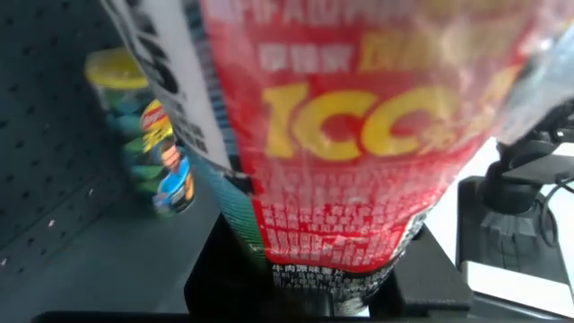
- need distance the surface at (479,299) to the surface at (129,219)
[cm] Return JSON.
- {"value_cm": 49.6}
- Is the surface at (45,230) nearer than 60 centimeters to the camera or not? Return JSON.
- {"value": true}
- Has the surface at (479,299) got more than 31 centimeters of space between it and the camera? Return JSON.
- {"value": true}
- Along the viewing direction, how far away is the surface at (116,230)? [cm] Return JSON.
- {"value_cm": 37.8}
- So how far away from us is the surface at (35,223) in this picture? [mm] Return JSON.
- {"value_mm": 315}
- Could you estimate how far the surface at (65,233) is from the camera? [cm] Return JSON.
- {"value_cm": 35.1}
